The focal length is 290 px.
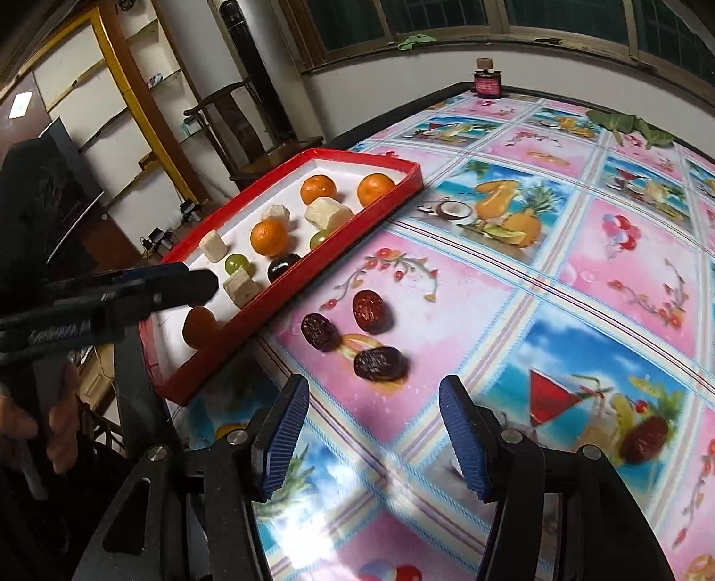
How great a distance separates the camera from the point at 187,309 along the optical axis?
261mm

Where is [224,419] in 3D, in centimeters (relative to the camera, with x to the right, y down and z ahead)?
(-9.2, 8.7, 17.0)

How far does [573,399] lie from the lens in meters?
0.113

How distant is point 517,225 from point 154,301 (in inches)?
9.84

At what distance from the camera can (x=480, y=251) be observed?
198mm

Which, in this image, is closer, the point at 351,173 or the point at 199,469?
the point at 199,469

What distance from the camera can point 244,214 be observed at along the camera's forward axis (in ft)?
1.157

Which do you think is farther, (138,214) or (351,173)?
(138,214)

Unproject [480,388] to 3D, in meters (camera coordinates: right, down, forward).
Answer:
(0.065, 0.051, 0.137)

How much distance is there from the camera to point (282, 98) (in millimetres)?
1557

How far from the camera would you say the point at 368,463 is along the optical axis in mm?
129

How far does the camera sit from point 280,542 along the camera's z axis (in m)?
0.107

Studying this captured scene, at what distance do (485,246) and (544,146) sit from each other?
222mm

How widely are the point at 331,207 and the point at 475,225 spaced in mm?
121

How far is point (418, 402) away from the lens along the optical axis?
0.472 feet

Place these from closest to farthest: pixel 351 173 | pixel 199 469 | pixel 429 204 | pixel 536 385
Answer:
1. pixel 199 469
2. pixel 536 385
3. pixel 429 204
4. pixel 351 173

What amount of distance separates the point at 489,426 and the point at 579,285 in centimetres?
13.9

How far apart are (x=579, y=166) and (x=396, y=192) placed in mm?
224

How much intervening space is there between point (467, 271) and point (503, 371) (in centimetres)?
7.7

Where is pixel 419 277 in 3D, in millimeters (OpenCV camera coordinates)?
(43, -9, 200)

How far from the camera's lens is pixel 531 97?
1.386 feet

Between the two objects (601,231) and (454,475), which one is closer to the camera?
(454,475)

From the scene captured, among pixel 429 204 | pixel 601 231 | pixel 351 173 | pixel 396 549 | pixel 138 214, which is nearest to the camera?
pixel 396 549
